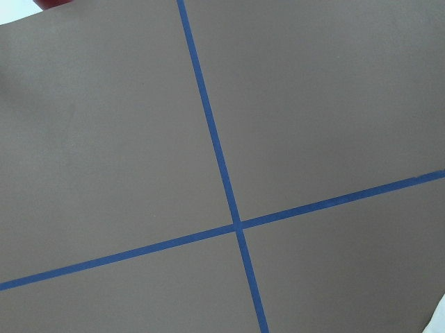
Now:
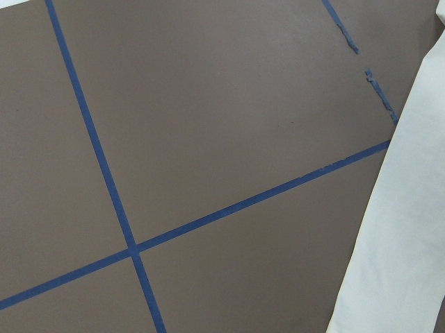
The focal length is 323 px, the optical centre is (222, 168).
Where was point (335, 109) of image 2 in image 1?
out of view
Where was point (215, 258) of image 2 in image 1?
[315, 246]
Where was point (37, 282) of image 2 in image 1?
[154, 241]
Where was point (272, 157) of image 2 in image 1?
[386, 152]
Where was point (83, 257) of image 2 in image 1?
[193, 225]
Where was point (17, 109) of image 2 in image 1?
[143, 83]
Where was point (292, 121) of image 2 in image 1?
[414, 115]
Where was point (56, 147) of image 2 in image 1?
[175, 121]
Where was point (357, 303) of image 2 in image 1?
out of view
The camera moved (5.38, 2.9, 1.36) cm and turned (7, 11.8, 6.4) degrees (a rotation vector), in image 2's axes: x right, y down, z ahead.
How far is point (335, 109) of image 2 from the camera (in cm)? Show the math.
Same point in image 1: out of view, so can't triangulate
Estimated depth ≈ 45.9 cm
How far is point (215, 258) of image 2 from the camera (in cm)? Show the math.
Same point in image 1: (315, 246)
Lens distortion: small
With the camera's turn undone = (315, 246) rotated by (-7, -11.8, -6.4) degrees = (258, 278)
Parallax in x = 258 - 215 = 43 px
Pixels from centre = 258 - 222 = 36 px
Depth = (focal length * move right - pixels from centre * move ahead) / parallax = (323 * 5.38 - 36 * 1.36) / 43 = (1737.74 - 48.96) / 43 = 1688.78 / 43 = 39.3 cm
